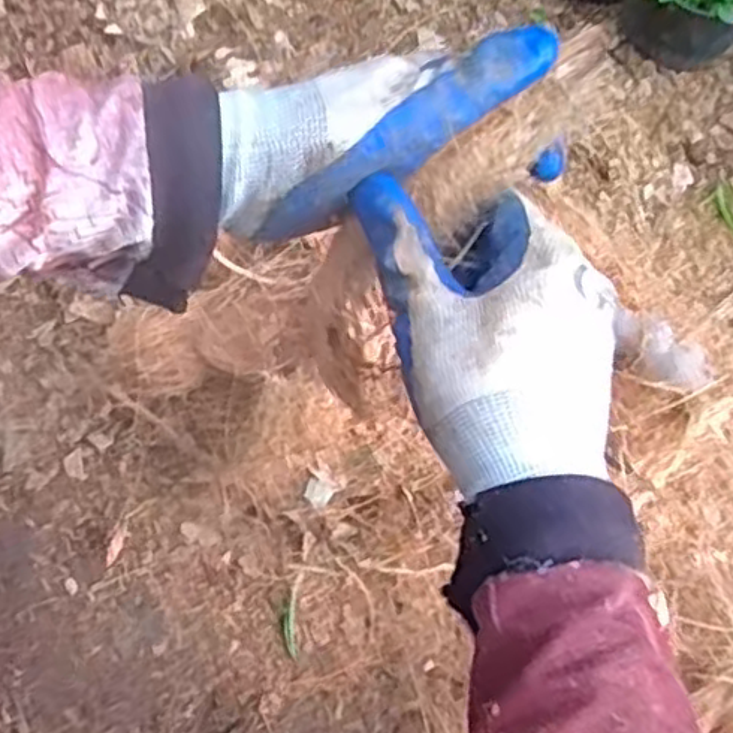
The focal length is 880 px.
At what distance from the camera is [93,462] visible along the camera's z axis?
70.5cm

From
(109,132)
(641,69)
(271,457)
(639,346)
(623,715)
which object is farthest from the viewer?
(641,69)

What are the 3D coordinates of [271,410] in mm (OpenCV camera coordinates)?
(-68, 32, 632)

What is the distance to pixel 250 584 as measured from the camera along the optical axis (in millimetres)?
688

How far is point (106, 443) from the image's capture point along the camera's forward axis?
707mm

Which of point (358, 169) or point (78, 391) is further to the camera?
point (78, 391)

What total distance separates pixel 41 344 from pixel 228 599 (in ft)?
0.860

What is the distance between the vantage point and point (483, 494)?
0.978 ft

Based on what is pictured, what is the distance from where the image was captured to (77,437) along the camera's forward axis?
0.709 meters

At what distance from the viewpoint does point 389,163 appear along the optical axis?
1.093ft

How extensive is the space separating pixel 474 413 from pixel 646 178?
0.606 metres

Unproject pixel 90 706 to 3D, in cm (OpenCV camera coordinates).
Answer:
(-20.6, 25.4, 66.4)

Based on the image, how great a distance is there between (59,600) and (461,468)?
483mm

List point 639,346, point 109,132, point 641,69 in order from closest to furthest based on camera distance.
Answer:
point 109,132 → point 639,346 → point 641,69

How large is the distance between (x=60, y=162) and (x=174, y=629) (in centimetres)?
46.7

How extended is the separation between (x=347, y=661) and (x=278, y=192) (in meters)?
0.452

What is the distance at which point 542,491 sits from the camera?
0.288 meters

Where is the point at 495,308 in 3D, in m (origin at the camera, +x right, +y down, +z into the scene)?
(0.047, -0.021, 0.317)

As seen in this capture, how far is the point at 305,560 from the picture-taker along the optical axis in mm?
673

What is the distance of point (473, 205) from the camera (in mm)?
352

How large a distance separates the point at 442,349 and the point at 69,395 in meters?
0.482

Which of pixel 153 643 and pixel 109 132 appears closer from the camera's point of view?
pixel 109 132

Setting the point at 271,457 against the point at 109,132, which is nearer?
the point at 109,132
